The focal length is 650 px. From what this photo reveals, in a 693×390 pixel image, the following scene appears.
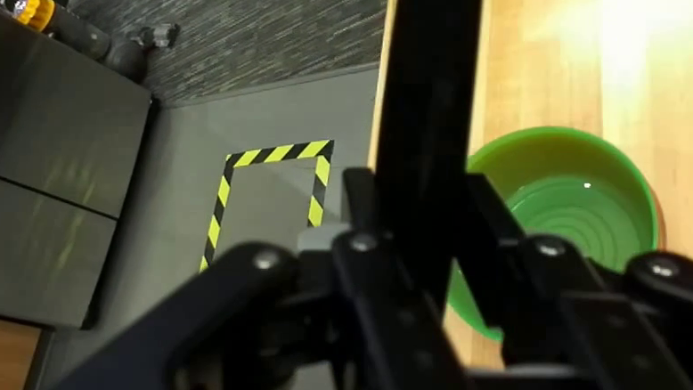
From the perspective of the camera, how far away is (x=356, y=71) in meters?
2.091

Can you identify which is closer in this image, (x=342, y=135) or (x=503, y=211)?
(x=503, y=211)

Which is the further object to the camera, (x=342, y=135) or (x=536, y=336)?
(x=342, y=135)

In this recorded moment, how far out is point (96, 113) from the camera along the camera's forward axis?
2452mm

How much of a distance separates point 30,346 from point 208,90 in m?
1.193

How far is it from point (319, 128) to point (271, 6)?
704 mm

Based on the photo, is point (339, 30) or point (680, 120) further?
point (339, 30)

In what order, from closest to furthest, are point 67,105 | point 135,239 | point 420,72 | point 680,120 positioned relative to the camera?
point 420,72, point 680,120, point 67,105, point 135,239

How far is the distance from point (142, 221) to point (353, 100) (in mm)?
1040

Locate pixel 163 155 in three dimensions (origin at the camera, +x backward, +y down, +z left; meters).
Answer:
(-2.620, -0.162, 0.748)

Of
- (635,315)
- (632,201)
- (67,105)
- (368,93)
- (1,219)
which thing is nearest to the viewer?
(635,315)

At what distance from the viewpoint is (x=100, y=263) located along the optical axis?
8.129ft

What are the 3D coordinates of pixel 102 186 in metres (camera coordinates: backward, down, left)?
(-2.471, -0.033, 0.941)

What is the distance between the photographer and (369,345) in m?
0.093

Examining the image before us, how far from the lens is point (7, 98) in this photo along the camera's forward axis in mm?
2148

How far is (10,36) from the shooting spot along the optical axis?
2.155 meters

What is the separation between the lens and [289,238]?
200.8 cm

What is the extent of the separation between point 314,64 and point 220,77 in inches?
20.27

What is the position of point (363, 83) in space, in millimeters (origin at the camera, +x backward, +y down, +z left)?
(-2053, -355, -53)

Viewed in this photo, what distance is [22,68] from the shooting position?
2198mm

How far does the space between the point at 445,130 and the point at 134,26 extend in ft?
10.958

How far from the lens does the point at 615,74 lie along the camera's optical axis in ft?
1.405

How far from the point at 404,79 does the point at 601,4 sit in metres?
0.358
